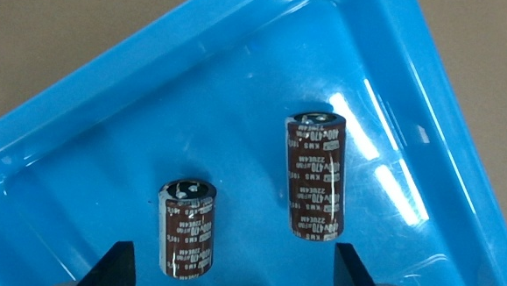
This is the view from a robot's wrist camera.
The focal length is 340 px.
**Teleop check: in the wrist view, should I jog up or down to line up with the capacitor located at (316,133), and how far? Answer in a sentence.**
Go 0.062 m up.

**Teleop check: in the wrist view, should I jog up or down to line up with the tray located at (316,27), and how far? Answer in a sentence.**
Go 0.114 m up.

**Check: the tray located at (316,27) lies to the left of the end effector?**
no

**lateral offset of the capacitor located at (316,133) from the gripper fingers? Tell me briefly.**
Close to 0.038 m right.

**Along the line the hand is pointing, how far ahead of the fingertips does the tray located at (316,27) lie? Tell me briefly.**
0.014 m more.

